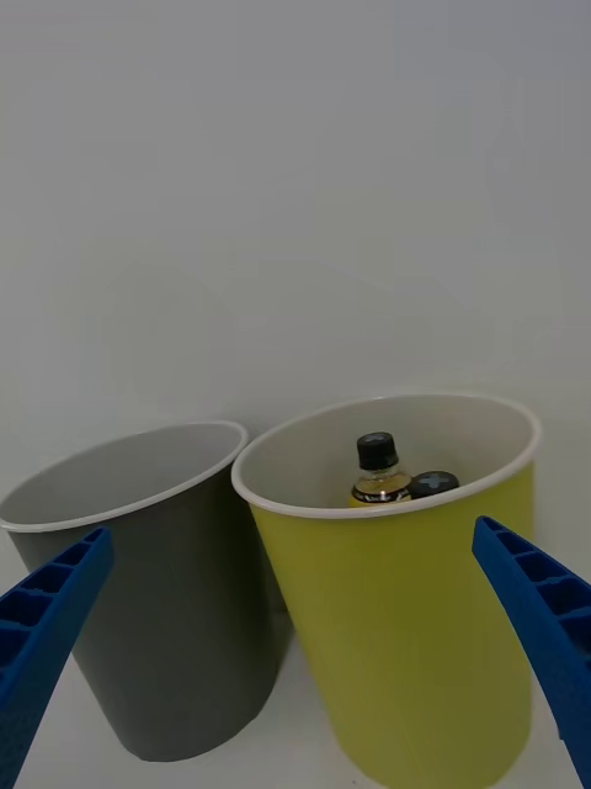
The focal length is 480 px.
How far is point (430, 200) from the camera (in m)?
0.362
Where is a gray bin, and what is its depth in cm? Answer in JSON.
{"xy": [160, 641], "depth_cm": 35.2}
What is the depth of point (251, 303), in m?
0.434
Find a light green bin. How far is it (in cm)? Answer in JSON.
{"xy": [408, 641], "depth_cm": 27.4}
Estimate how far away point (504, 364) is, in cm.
37.9
